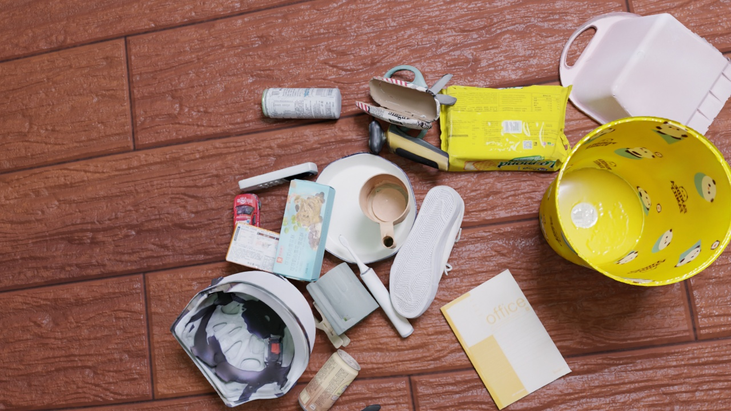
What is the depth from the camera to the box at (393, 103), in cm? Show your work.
Edges: (355, 101), (431, 126)
Actual size across the view ≈ 14.3 cm
Size in the image = √((431 - 355)² + (126 - 101)²) = 80 px
Focal length ≈ 520 px
Distance = focal length · actual size / size in the image = 520 · 14.3 / 80 = 93.0 cm
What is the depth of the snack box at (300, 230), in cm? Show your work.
Edges: (315, 182), (295, 279)
Actual size across the view ≈ 17.9 cm
Size in the image = √((315 - 295)² + (279 - 182)²) = 99 px
Distance = focal length · actual size / size in the image = 520 · 17.9 / 99 = 94.0 cm
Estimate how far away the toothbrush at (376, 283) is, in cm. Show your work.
Edges: (340, 235), (409, 335)
Actual size across the view ≈ 21.9 cm
Size in the image = √((409 - 340)² + (335 - 235)²) = 121 px
Distance = focal length · actual size / size in the image = 520 · 21.9 / 121 = 94.1 cm
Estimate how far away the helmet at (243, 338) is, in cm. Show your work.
Edges: (212, 281), (293, 386)
Actual size across the view ≈ 23.4 cm
Size in the image = √((293 - 212)² + (386 - 281)²) = 133 px
Distance = focal length · actual size / size in the image = 520 · 23.4 / 133 = 91.5 cm
